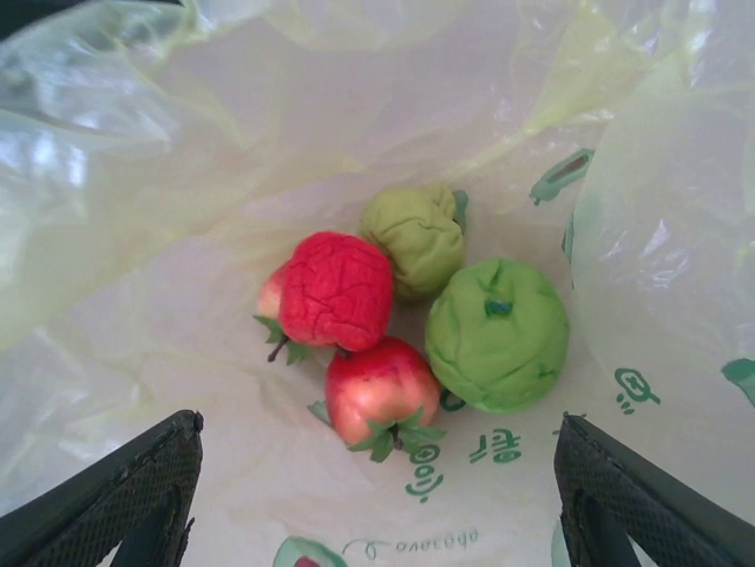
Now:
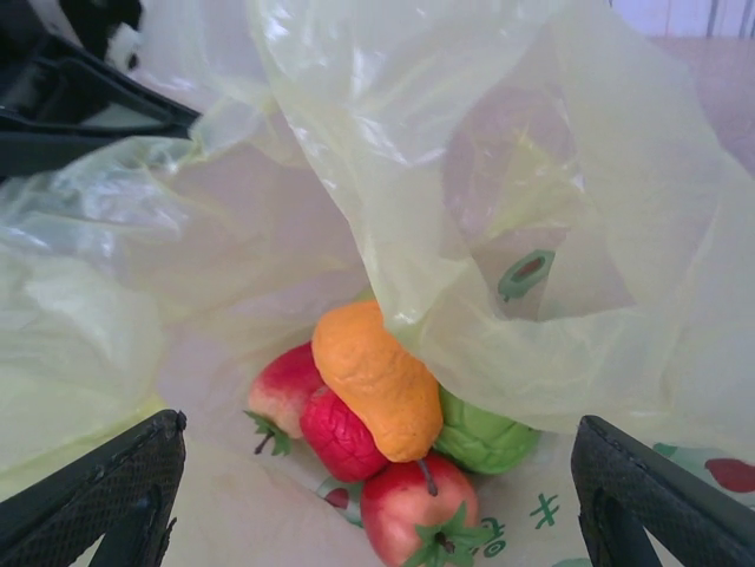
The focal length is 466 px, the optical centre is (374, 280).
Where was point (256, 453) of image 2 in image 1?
[269, 361]
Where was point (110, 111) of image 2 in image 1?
out of view
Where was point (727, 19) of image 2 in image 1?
out of view
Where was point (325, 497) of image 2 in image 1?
hidden
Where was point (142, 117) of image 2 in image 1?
out of view
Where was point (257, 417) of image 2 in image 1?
[269, 321]
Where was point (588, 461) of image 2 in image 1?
on the gripper
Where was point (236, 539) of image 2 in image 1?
[247, 445]
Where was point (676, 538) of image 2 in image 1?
on the gripper
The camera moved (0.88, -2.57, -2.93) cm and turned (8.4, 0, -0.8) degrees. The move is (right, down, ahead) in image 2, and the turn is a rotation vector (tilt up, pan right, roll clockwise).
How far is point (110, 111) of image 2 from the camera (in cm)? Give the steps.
Same point in image 1: out of view, so can't triangulate
Depth by eye: about 19.9 cm
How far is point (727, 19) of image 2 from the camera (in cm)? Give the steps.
Same point in image 1: out of view, so can't triangulate
Depth by eye: about 39.5 cm
